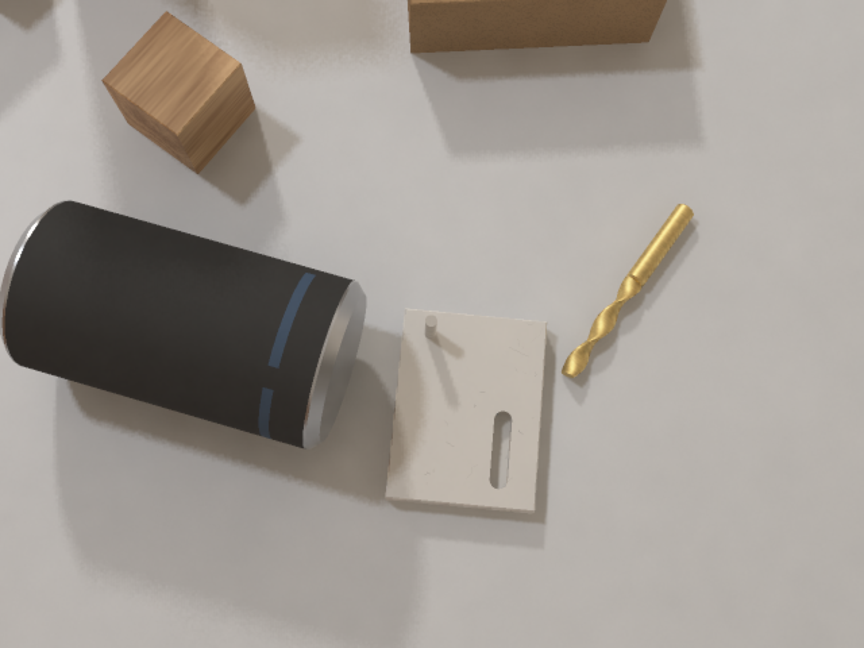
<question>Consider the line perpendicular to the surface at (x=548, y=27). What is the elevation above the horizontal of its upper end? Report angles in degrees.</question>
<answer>0°</answer>
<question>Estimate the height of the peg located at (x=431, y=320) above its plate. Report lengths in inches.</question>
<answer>0.8 inches</answer>
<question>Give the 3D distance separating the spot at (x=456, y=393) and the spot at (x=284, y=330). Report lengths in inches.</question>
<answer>3.3 inches</answer>
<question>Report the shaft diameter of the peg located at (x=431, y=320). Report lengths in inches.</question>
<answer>0.2 inches</answer>
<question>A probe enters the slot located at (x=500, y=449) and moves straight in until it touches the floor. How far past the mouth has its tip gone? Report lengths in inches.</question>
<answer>0.3 inches</answer>
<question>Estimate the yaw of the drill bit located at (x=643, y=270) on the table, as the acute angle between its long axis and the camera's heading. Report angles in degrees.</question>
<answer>32°</answer>
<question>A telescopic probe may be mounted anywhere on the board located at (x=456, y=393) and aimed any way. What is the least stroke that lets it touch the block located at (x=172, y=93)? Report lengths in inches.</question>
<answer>4.3 inches</answer>
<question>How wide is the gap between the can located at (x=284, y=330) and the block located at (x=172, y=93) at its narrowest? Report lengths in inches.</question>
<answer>1.4 inches</answer>
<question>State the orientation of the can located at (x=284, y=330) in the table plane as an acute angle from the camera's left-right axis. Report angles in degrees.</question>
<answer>16°</answer>
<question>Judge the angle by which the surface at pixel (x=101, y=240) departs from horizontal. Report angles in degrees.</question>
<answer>27°</answer>
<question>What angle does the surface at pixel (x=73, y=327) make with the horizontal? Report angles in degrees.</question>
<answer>33°</answer>
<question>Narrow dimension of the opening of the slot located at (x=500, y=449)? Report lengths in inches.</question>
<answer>0.3 inches</answer>
